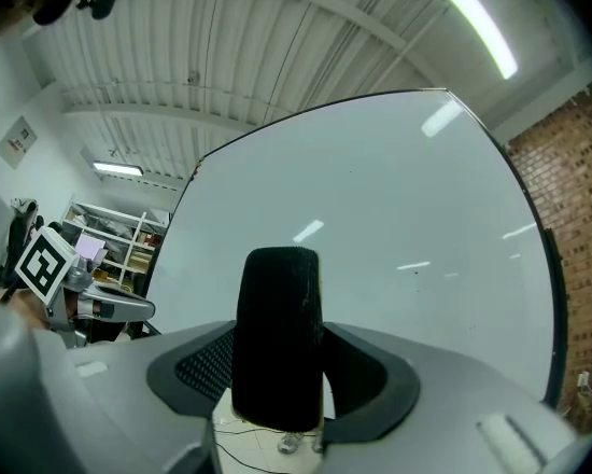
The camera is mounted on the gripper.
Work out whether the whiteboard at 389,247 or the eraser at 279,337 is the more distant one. whiteboard
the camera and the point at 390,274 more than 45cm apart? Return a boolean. false
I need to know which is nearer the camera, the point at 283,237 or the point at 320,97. point at 283,237
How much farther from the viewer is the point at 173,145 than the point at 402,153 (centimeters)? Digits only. 168.6
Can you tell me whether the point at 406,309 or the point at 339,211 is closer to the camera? point at 406,309
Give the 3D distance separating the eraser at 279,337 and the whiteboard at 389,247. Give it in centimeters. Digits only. 25.2
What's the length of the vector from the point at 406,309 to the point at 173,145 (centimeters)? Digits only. 321.8
